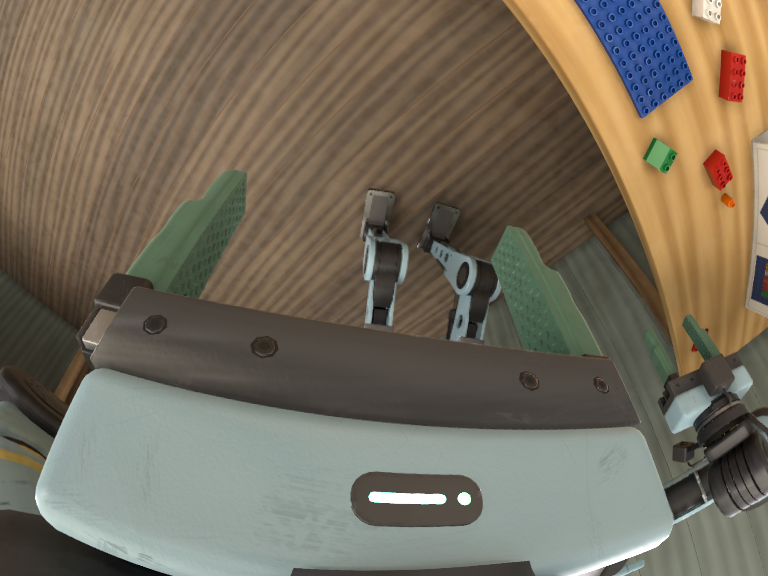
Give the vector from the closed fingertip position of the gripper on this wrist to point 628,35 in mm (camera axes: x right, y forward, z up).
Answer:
(251, 102, 227)

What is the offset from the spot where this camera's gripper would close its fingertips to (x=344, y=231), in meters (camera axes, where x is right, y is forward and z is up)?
(-0.136, 1.122, 0.168)

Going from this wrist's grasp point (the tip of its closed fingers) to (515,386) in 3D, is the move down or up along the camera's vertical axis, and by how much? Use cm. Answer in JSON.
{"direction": "down", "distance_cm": 4.9}

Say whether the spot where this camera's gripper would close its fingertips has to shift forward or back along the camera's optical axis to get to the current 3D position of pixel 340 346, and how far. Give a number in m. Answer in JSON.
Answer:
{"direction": "back", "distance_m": 0.086}

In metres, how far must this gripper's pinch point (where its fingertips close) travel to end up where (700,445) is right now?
0.41

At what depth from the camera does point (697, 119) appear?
0.994 ft

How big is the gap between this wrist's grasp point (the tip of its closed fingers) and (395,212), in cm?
110.1

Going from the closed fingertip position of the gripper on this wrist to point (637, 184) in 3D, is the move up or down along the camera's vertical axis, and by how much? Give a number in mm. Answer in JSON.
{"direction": "up", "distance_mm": 99}

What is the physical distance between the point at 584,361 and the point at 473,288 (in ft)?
2.52

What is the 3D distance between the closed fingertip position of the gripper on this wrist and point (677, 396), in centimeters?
37.4

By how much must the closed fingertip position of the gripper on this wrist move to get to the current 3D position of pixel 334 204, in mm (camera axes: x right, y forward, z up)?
(-164, 1052, 250)

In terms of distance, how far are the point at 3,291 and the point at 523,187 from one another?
2.67 m

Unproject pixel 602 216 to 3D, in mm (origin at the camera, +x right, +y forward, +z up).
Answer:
(844, 1227, 276)

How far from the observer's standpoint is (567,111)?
0.98m

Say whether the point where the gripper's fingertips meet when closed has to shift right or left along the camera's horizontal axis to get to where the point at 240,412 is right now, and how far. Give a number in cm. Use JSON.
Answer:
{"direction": "left", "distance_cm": 1.8}

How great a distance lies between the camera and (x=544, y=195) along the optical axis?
1179 millimetres

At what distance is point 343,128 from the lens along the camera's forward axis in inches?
40.61

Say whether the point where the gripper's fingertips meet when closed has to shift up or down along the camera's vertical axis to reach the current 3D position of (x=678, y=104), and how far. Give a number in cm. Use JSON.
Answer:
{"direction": "up", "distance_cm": 18.7}

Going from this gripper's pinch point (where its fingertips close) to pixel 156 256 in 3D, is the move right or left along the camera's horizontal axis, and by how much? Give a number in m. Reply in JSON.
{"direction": "left", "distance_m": 0.059}

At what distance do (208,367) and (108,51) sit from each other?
1368 millimetres
